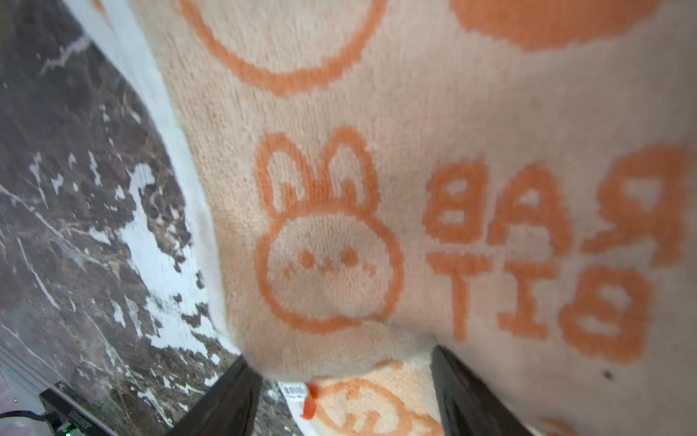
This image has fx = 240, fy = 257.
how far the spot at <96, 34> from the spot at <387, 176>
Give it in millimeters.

151 millimeters

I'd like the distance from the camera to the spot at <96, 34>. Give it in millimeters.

113 millimeters

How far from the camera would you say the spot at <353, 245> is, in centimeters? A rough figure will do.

8 centimeters

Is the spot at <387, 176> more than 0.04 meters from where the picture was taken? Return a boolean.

true

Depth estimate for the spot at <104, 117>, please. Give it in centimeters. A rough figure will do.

14 centimeters

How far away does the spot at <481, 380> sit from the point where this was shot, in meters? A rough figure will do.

0.08 meters

